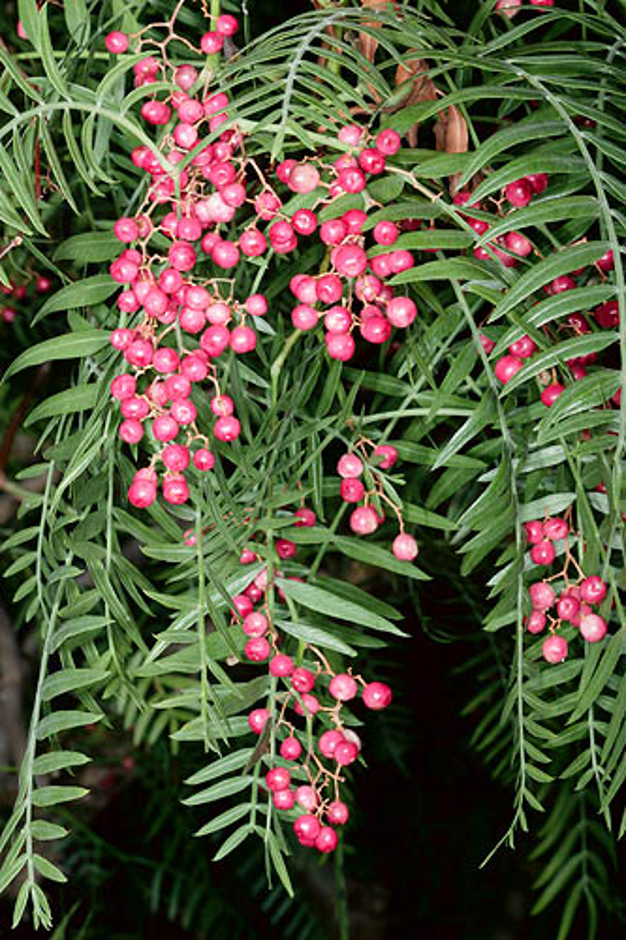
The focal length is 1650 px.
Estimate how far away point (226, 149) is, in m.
0.396
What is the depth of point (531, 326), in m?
0.386
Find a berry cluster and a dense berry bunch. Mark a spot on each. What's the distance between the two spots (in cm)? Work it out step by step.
Berry cluster: pixel (200, 243), depth ~ 44.3 cm
Dense berry bunch: pixel (563, 593), depth ~ 43.7 cm
Difference across the image ~ 13.5 cm
Depth difference = 44.3 - 43.7 = 0.6 cm
Distance = sqrt(difference across the image**2 + depth difference**2) = sqrt(13.5**2 + 0.6**2) = 13.5 cm
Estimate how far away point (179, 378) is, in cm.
41.1
